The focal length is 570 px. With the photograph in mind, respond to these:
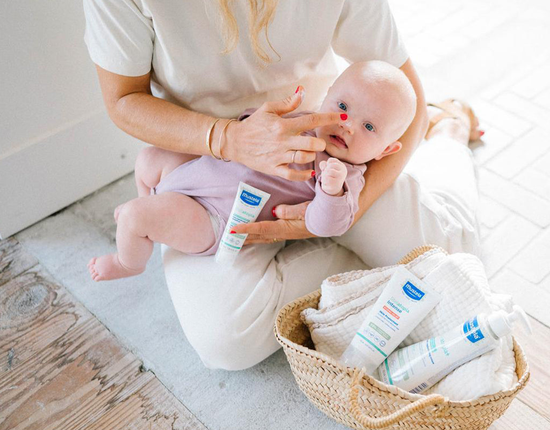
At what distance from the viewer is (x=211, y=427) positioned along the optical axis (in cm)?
119

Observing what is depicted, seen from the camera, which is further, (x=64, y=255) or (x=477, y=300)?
(x=64, y=255)

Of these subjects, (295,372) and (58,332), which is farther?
(58,332)

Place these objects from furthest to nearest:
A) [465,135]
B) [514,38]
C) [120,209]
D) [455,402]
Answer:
[514,38] > [465,135] > [120,209] > [455,402]

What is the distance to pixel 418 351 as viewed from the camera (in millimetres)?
1056

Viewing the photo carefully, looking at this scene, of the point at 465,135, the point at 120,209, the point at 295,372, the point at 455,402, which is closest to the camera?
the point at 455,402

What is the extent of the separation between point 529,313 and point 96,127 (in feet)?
4.10

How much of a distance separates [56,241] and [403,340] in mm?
985

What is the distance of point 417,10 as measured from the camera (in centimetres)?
248

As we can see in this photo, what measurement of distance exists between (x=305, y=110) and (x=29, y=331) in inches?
32.9

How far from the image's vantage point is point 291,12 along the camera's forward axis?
3.78ft

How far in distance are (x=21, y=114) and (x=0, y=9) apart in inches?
10.6

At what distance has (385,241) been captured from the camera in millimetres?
1275

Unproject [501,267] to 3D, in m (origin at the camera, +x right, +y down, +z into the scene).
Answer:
(0.59, 0.14, 1.49)

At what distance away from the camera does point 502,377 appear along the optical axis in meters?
1.00

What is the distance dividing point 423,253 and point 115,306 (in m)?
0.76

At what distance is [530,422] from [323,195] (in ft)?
2.16

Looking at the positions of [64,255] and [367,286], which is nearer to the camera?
[367,286]

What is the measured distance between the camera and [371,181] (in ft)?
4.06

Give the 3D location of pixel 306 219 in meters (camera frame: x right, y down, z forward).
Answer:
(0.06, 0.01, 1.13)

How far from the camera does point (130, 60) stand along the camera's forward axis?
1.12 meters

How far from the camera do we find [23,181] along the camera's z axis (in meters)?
1.54

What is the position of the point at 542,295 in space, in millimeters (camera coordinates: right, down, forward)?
(667, 201, 1424)
